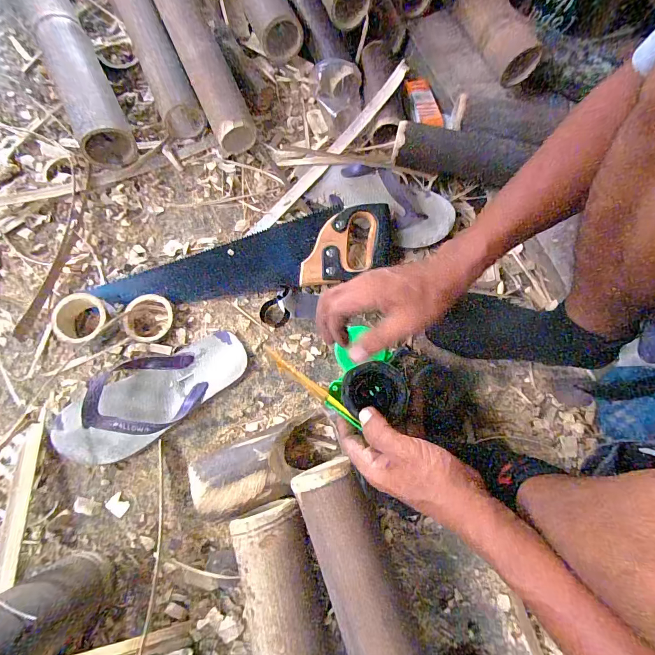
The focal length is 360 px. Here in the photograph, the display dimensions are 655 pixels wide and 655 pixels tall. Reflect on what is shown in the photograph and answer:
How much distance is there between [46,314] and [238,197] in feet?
1.066

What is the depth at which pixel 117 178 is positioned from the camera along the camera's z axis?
56.3cm

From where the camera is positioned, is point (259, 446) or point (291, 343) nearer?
point (259, 446)

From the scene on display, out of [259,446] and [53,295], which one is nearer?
[259,446]

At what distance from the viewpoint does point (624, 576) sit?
0.188 m

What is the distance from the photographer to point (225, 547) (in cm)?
43.3

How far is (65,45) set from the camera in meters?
0.548

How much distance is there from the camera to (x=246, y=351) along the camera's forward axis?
0.501 m

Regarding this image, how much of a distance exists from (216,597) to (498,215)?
1.728ft

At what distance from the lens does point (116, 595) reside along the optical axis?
0.410 meters

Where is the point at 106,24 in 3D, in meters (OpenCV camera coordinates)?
(-0.405, -0.556, 0.653)

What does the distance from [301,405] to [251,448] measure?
0.092m

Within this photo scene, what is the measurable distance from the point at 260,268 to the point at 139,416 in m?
0.257

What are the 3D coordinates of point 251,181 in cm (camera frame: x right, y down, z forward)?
(-12.2, -23.7, 57.8)

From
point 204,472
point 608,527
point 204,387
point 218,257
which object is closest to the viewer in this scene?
point 608,527

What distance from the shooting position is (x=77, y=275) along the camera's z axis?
1.700ft

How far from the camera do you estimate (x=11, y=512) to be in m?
0.420

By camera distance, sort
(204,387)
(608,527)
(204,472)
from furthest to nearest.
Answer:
(204,387)
(204,472)
(608,527)

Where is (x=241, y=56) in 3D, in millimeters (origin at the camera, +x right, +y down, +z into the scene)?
(-151, -474, 622)

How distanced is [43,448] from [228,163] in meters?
0.481

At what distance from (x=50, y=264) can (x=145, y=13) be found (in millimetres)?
436

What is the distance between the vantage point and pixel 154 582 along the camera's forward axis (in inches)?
16.42

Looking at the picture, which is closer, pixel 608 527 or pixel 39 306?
pixel 608 527
